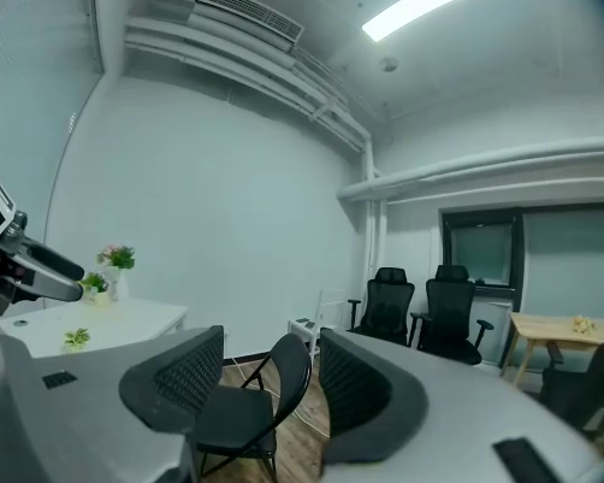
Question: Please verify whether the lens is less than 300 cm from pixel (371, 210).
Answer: Yep.

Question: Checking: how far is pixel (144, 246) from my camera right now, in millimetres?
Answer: 1100

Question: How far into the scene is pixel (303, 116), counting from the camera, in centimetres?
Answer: 222.3

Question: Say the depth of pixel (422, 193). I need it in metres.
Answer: 2.203

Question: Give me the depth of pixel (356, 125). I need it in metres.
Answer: 2.082

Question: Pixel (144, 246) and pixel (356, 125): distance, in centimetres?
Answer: 263.9

